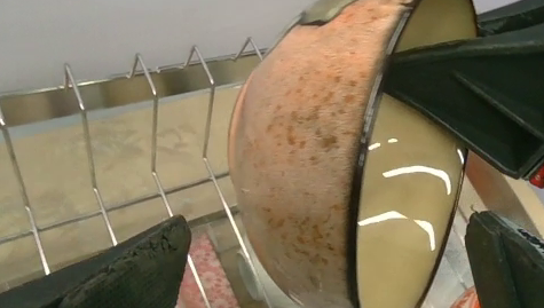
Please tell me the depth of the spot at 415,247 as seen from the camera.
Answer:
Around 20.4 cm.
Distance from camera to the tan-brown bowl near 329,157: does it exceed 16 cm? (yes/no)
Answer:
No.
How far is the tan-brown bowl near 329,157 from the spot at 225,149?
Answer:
Around 57.4 cm.
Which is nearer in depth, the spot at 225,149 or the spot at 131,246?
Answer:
The spot at 131,246.
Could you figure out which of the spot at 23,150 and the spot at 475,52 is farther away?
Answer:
The spot at 23,150.
